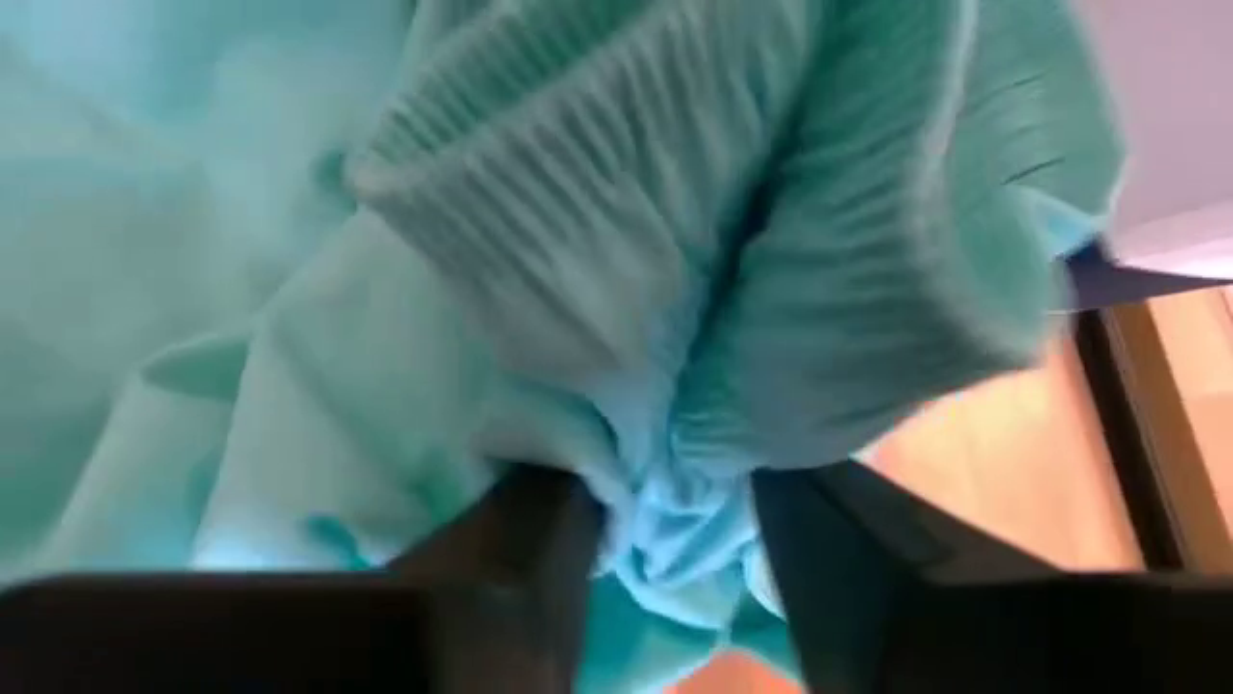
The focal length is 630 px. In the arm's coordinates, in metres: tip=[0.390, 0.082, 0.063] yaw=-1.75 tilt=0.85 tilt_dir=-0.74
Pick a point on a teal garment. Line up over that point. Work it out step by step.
Teal garment: pixel (673, 511)
Spot straight below the gripper: (673, 452)
Error right in the picture ≈ -0.009 m
Error up in the picture ≈ -0.012 m
Picture right, in the arm's axes = (cos(yaw), sin(yaw)) = (cos(-1.75), sin(-1.75)) = (-0.178, -0.984)
Picture up, in the arm's axes = (-sin(yaw), cos(yaw)) = (0.984, -0.178)
Move = error right × picture right + error up × picture up = -0.009 × (-0.178, -0.984) + (-0.012) × (0.984, -0.178) = (-0.010, 0.011) m
Goal = tip + move = (0.390, 0.082) + (-0.010, 0.011) = (0.380, 0.093) m
Length of the move = √((-0.010)² + 0.011²) = 0.015 m
Lined up to begin with (within 0.02 m)? 0.015 < 0.02, so yes
